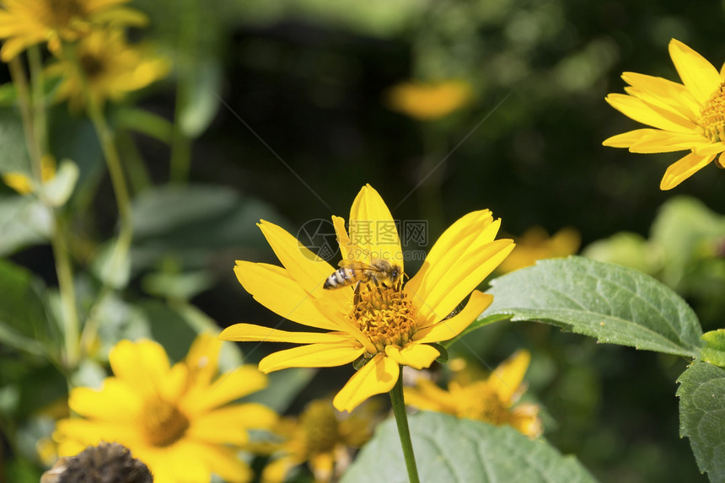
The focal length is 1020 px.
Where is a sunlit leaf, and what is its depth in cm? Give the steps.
Location: (600, 304)
Endpoints: (492, 281), (701, 330)
Size in pixels = √((701 - 492)² + (330 - 281)²) = 215 px
Actual size ≈ 4.4 cm
Depth = focal length × actual size / size in pixels = 1020 × 4.4 / 215 = 20.9 cm
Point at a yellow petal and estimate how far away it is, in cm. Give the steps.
Location: (275, 334)
Endpoints: (219, 334), (344, 339)
Size in pixels = √((344 - 219)² + (339 - 334)²) = 125 px
Actual size ≈ 2.4 cm
Depth = focal length × actual size / size in pixels = 1020 × 2.4 / 125 = 19.6 cm
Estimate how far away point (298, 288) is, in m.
0.215
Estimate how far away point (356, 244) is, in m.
0.230
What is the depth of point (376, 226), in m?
0.228
